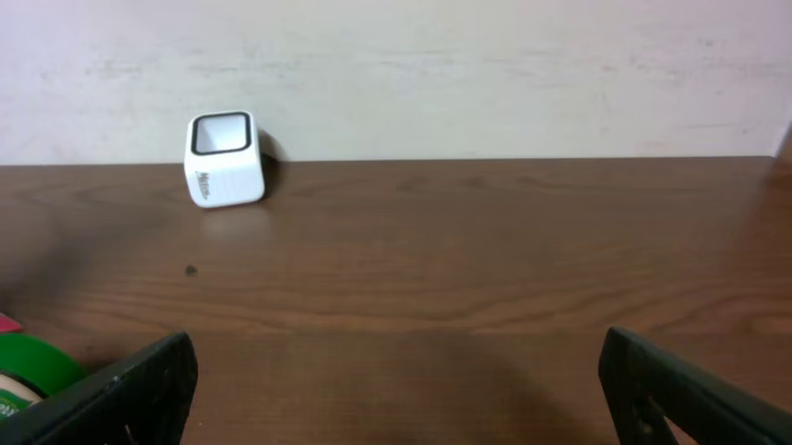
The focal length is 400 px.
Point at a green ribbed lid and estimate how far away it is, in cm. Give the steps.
Position in the image: (34, 360)
Endpoints: (29, 381), (48, 344)
Apparent size = sqrt((48 - 29)^2 + (381 - 344)^2) = 42 px
Real size ≈ 2.3 cm
Distance from the camera = focal length * real size / apparent size = 400 * 2.3 / 42 = 21.9 cm
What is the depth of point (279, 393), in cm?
27.4
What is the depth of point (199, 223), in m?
0.473
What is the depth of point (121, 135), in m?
0.610
